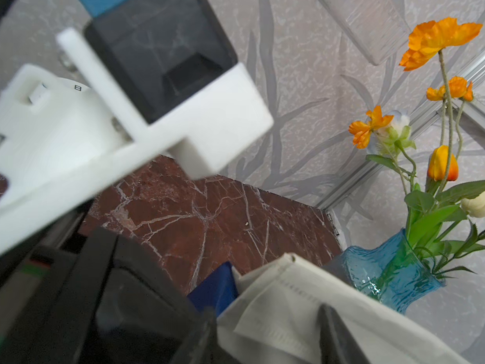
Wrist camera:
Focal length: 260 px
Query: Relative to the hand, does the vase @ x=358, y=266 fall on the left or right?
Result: right
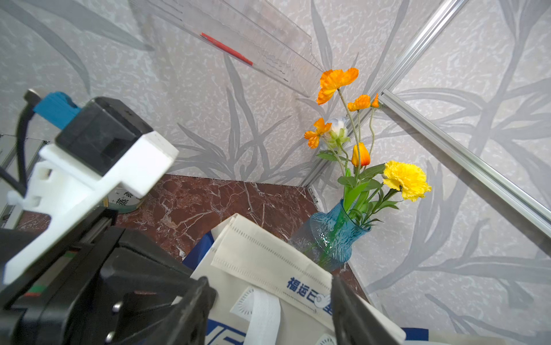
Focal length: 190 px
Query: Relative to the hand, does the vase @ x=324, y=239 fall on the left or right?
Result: right
